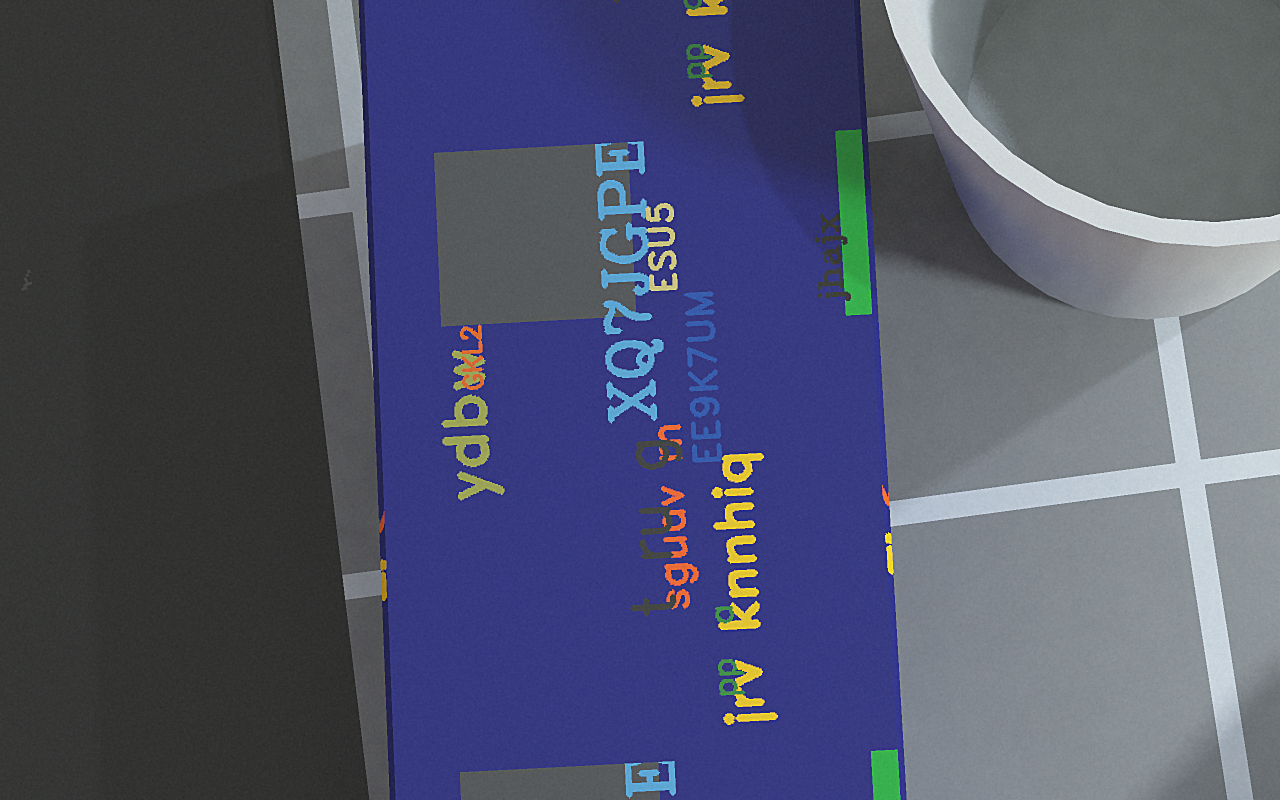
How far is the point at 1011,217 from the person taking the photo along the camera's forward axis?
604 millimetres

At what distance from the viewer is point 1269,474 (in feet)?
2.19

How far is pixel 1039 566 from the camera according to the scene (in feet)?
2.18

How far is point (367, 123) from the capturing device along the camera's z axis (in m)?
0.60

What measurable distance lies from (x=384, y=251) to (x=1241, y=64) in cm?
14.4

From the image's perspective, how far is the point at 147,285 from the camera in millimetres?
680

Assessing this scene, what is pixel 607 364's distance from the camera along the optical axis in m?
0.59

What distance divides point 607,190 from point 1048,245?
5.8 cm

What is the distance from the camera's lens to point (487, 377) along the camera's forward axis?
59.5 cm

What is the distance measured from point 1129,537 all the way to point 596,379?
106 mm

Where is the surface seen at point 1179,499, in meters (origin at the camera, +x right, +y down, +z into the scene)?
(0.077, 0.014, 0.666)

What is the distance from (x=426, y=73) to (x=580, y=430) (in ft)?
0.17

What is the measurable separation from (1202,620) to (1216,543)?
11 millimetres

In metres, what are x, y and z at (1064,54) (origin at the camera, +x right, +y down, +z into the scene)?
(0.061, -0.050, 0.674)

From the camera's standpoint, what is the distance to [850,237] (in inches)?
23.49

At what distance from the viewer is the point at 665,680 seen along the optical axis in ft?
1.93

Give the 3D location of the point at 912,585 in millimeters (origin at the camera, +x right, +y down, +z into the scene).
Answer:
(39, 26, 666)

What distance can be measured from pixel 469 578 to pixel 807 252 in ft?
0.20
